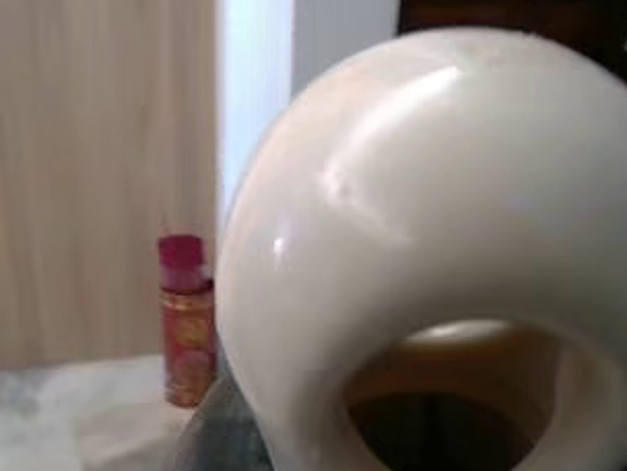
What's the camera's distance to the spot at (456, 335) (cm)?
I'd say 6.0 cm.
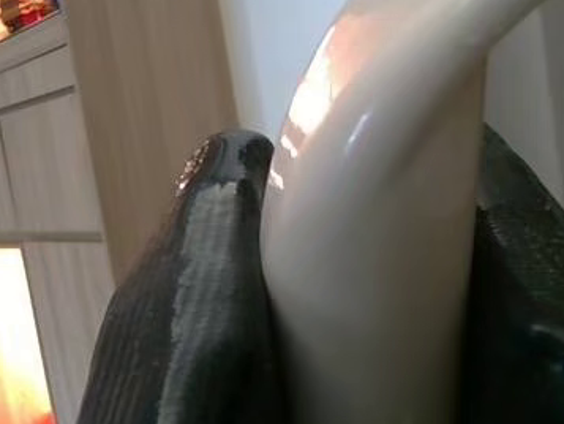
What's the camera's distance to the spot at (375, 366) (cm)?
I'd say 6.3 cm.
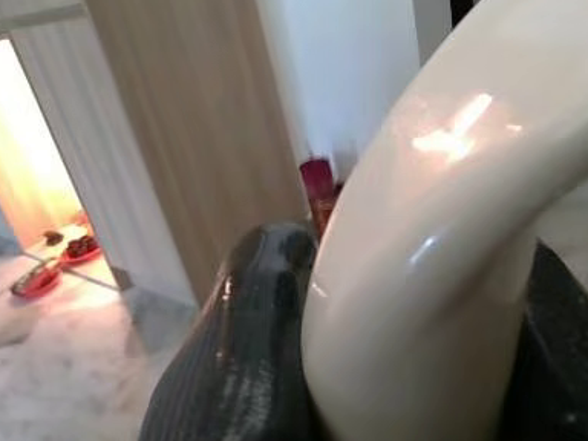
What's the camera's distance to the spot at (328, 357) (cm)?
I'd say 6.0 cm.
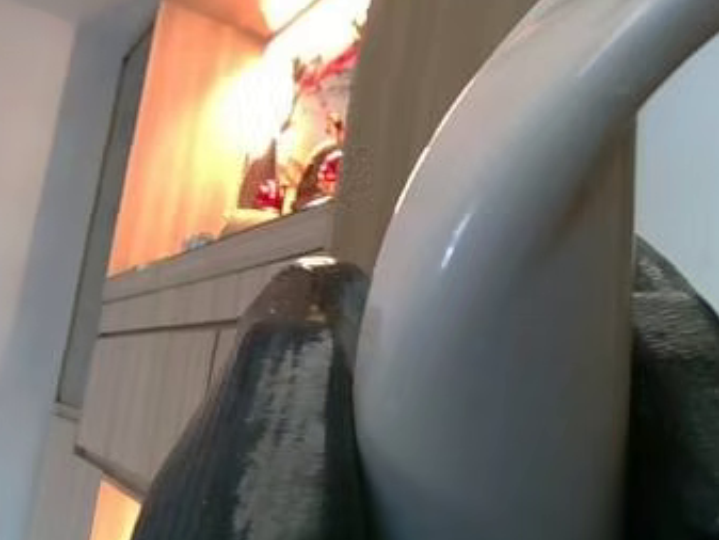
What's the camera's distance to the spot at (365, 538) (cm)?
I'd say 6.1 cm.
